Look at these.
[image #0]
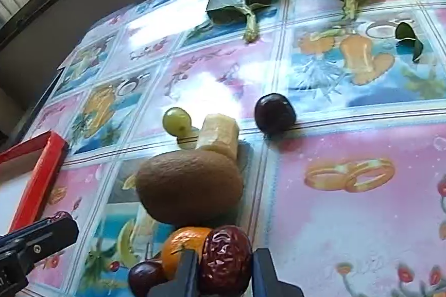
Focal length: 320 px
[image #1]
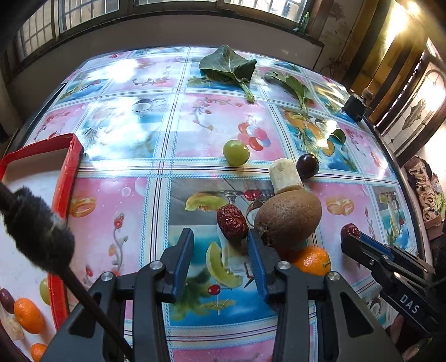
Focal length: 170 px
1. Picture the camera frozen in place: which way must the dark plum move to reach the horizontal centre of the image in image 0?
right
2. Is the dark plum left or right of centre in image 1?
right
